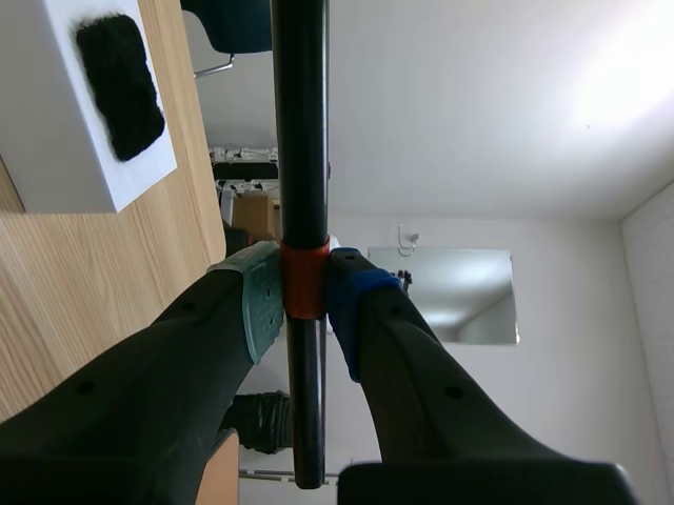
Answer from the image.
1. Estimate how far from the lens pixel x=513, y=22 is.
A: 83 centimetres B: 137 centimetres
B
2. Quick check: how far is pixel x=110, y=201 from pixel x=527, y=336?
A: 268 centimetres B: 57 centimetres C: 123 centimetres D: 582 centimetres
A
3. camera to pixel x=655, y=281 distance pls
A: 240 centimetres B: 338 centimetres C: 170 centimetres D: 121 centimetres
A
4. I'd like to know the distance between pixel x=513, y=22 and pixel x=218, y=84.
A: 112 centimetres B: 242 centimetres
A
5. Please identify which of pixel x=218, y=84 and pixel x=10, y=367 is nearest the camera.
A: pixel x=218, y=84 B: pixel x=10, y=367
B
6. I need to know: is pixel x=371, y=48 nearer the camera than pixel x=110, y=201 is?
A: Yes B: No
B
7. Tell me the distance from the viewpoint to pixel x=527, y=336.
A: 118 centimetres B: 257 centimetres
B
